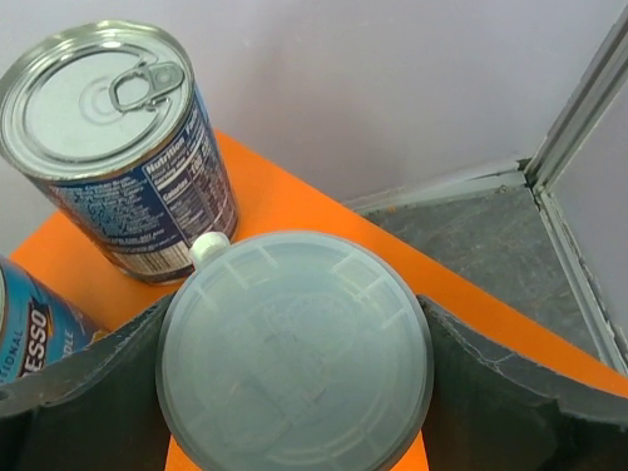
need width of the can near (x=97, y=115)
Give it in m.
My estimate is 0.078 metres.
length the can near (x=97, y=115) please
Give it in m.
Estimated 0.120 metres.
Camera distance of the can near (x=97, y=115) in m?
Maybe 0.198 metres.
